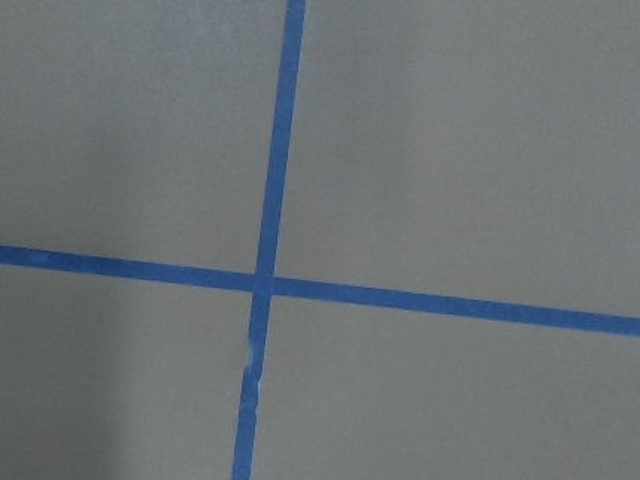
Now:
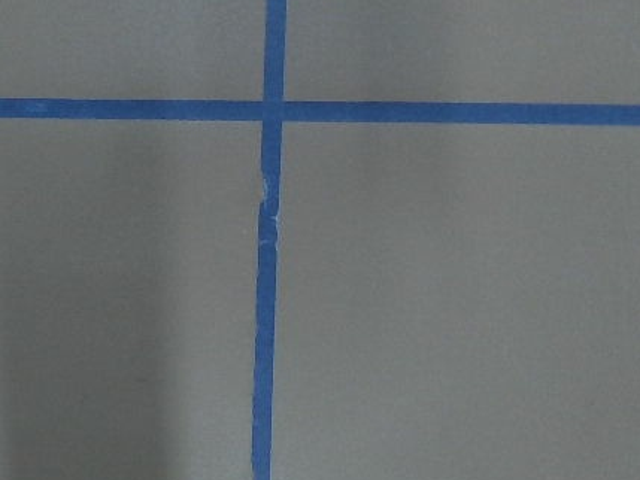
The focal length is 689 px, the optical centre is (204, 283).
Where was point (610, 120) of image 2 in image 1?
[565, 322]
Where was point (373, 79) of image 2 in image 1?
[357, 265]
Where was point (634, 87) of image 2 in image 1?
[588, 295]
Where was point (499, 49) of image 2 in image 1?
[472, 249]
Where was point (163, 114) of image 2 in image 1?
[160, 276]
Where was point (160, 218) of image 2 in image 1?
[148, 374]
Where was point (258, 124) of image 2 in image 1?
[249, 295]
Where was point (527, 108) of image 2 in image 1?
[493, 304]
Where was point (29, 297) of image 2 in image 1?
[13, 439]
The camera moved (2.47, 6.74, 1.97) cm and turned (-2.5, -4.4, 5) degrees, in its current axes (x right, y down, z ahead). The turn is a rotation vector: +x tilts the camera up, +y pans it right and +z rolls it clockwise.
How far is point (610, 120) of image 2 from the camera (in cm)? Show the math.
In image 1: (565, 322)
Lens distortion: small
Without the rotation = (565, 322) rotated by (2.5, 4.4, -5) degrees = (636, 258)
Shift in y = 258 − 120 = 138 px
Pixels from centre = 258 − 283 = -25 px
Depth = (focal length × move down − pixels from centre × move ahead) / shift = (689 × 6.74 − (-25) × 1.97) / 138 = (4643.86 − (-49.25)) / 138 = 4693.11 / 138 = 34.0 cm
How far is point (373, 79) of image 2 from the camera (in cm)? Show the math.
In image 1: (357, 265)
Lens distortion: small
Without the rotation = (357, 265) rotated by (2.5, 4.4, -5) degrees = (410, 218)
Shift in y = 218 − 79 = 139 px
Pixels from centre = 218 − 283 = -65 px
Depth = (focal length × move down − pixels from centre × move ahead) / shift = (689 × 6.74 − (-65) × 1.97) / 139 = (4643.86 − (-128.05)) / 139 = 4771.91 / 139 = 34.3 cm
